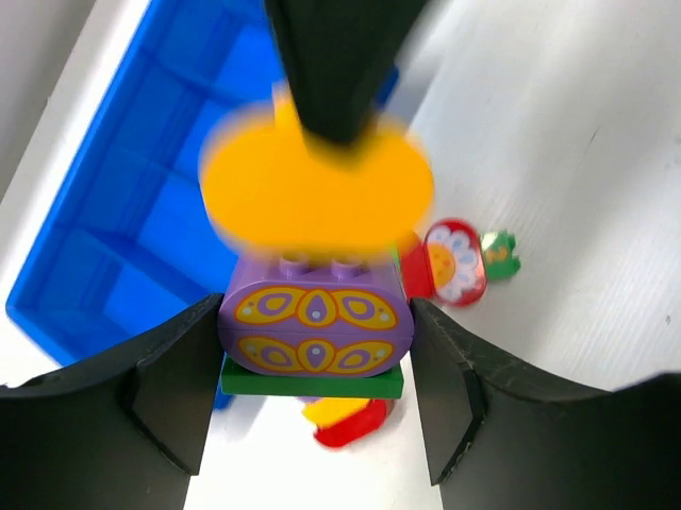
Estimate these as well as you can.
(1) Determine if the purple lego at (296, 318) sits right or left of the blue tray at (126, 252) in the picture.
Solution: right
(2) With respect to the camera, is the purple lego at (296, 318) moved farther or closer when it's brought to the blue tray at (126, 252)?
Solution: farther
